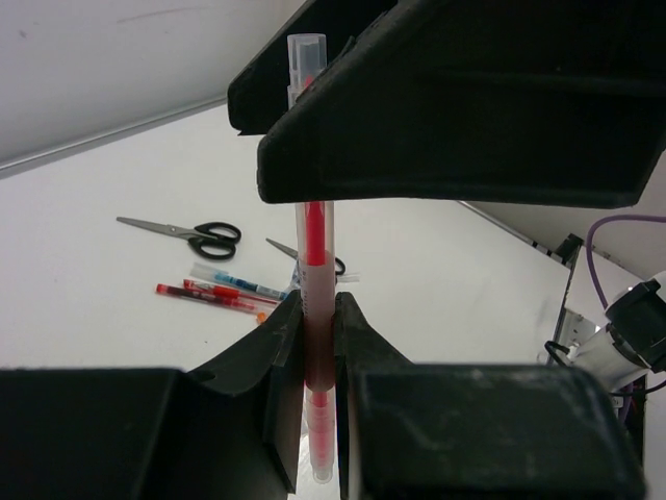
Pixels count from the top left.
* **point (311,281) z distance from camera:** 108mm.
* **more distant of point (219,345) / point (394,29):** Point (219,345).
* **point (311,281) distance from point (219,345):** 357mm.
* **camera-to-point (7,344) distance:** 377mm.
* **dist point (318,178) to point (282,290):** 441mm.
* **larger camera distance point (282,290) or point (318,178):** Point (282,290).
